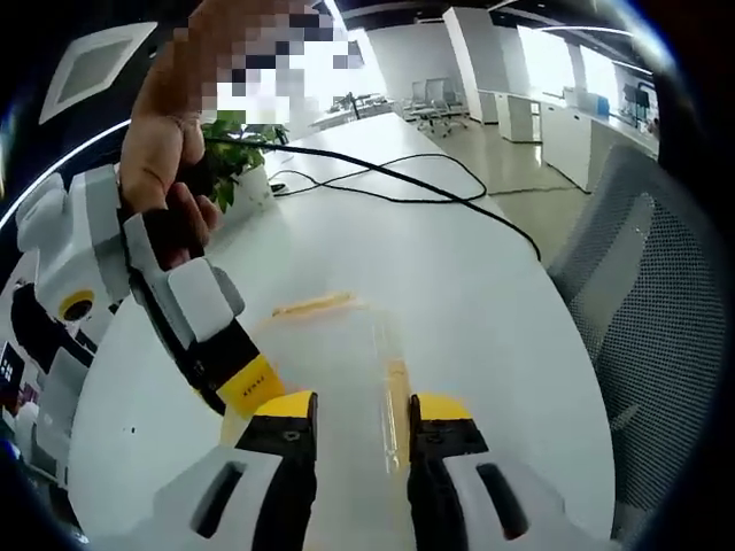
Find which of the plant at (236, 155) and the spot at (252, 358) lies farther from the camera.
plant at (236, 155)
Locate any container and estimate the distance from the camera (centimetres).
(334, 356), 22.4 cm
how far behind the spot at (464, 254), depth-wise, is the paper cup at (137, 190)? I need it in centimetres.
Paper cup not visible
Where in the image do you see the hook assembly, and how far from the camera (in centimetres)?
Can't see any hook assembly
